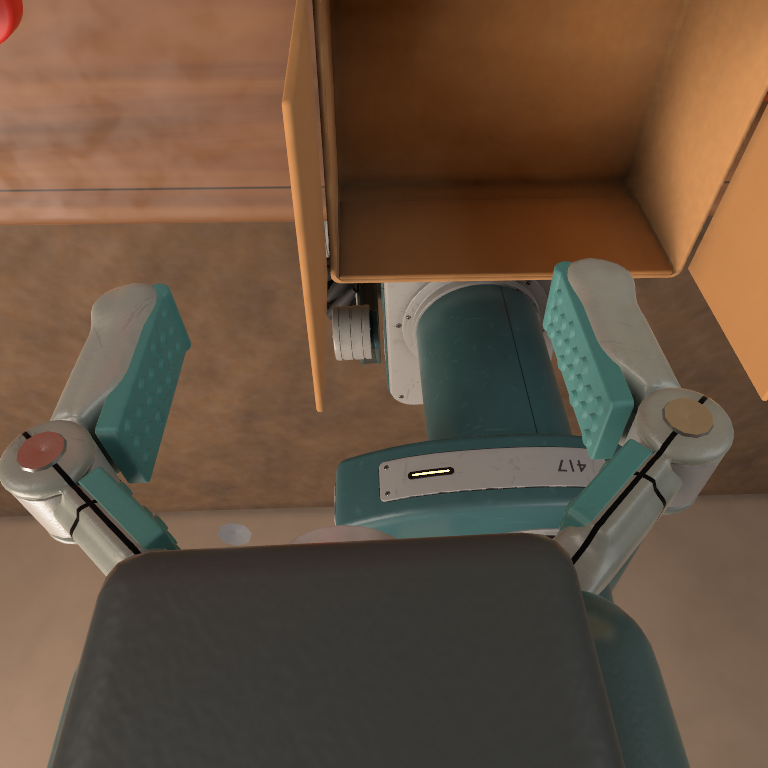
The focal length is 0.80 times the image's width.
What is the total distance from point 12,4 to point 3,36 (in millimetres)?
10

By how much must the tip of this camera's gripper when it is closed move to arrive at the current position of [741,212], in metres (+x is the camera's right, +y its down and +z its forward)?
(0.160, -0.059, 0.151)

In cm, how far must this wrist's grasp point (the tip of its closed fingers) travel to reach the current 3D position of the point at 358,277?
19.8

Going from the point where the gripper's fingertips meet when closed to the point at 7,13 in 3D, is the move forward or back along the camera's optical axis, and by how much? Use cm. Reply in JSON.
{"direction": "forward", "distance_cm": 6.6}

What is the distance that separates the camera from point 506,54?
0.316 metres

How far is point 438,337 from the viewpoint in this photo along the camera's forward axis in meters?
0.781

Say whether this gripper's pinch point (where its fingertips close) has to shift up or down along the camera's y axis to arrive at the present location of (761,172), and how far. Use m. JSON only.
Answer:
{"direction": "up", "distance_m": 0.071}

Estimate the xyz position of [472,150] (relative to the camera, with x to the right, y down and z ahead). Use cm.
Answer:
(5.1, -13.4, 35.6)

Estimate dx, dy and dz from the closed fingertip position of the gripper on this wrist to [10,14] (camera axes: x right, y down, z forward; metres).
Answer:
(-0.108, -0.094, 0.066)

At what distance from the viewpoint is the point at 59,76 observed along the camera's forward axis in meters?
0.318

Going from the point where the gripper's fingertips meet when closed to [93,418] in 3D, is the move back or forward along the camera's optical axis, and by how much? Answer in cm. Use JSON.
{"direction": "back", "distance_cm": 2.4}

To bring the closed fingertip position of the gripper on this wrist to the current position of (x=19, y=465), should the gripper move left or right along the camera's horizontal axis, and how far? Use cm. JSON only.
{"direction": "left", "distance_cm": 4.7}

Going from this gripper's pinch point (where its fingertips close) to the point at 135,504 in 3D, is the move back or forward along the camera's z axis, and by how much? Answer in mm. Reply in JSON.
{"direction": "back", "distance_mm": 36}

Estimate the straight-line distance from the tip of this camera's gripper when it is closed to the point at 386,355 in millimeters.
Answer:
828

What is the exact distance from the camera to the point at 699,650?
1.874 metres

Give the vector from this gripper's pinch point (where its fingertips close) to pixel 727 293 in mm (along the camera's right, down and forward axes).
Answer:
(160, -25, 163)

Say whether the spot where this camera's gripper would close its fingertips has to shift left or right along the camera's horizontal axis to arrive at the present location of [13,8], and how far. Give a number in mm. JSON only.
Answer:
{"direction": "left", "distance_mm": 107}

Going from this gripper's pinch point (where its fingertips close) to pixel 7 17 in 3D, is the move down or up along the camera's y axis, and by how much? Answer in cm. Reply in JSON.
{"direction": "up", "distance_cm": 9.4}
